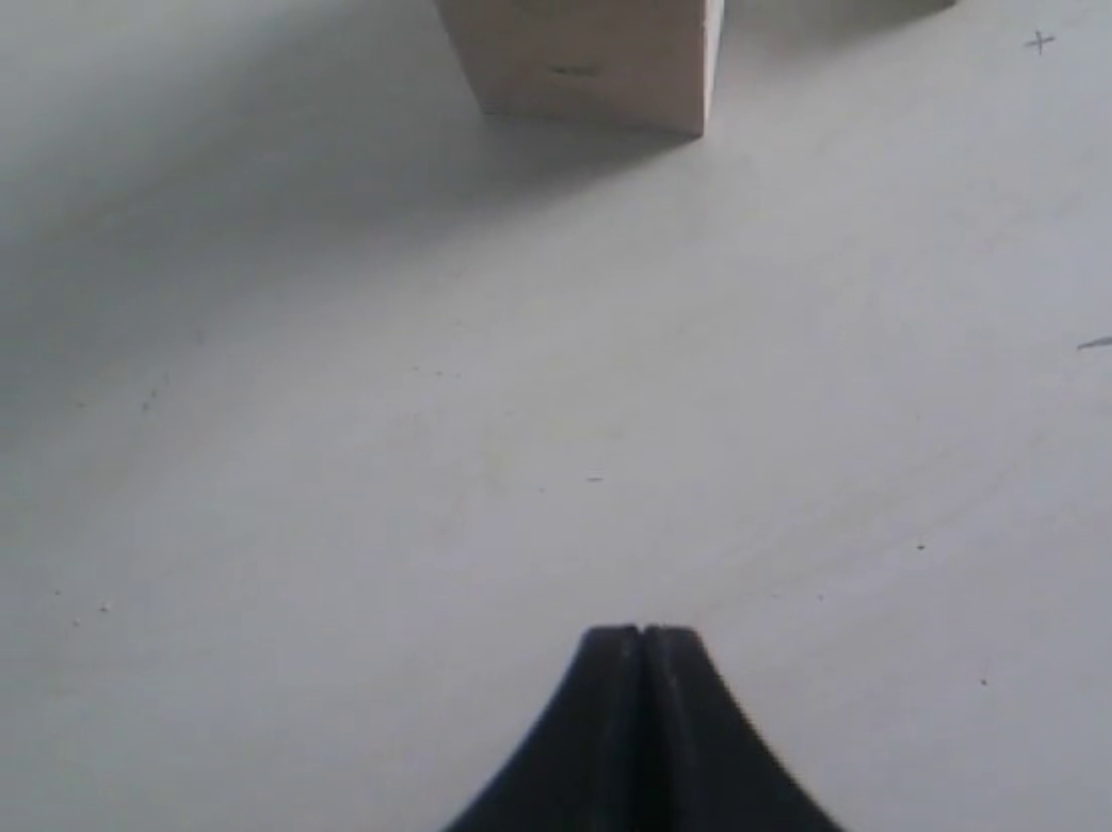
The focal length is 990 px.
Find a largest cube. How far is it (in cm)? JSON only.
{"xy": [606, 61], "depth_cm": 29.8}
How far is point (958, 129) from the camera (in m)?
0.325
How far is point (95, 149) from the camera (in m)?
0.349
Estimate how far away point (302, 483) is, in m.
0.319
